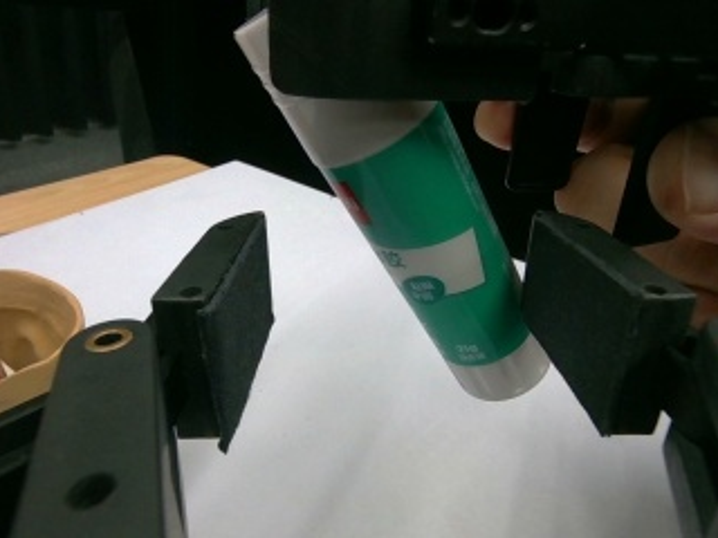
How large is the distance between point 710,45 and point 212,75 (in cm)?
130.6

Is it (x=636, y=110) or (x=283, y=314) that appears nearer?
(x=636, y=110)

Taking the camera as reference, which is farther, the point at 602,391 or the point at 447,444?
the point at 447,444

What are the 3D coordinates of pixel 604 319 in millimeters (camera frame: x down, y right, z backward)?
(8, 38, -76)

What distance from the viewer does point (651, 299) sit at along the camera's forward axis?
0.222 ft

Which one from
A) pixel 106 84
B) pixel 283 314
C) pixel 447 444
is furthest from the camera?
pixel 106 84

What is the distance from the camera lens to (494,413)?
276 millimetres

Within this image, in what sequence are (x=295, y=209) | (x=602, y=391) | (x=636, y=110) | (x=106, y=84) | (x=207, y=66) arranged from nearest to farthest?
(x=602, y=391), (x=636, y=110), (x=295, y=209), (x=207, y=66), (x=106, y=84)

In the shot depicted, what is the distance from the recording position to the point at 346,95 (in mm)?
65

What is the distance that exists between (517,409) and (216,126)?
1.174m

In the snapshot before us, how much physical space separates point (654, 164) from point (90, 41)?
2.628 meters

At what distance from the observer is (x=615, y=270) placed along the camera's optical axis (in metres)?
0.074

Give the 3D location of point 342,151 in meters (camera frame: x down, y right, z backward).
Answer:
(-0.020, -0.003, -0.084)

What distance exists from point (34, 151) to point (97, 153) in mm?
233

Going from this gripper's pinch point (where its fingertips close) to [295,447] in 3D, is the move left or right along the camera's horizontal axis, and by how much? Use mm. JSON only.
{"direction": "left", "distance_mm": 36}

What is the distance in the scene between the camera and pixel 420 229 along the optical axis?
0.304 ft

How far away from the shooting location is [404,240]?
9.4cm

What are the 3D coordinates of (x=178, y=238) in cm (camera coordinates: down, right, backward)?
(-2.4, -14.2, -38.5)

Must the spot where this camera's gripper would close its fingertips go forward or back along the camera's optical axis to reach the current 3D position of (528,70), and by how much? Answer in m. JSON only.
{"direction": "back", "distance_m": 0.038}

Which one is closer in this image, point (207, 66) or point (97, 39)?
point (207, 66)

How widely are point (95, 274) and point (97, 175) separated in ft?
0.723

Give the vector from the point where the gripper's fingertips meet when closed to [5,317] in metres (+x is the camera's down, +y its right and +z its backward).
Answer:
(0.023, -0.143, -0.082)

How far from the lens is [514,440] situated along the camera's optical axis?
0.261m

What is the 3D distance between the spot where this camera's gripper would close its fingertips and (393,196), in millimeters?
21

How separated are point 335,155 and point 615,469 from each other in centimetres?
25.2

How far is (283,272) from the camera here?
1.208ft

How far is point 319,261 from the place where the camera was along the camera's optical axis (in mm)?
391
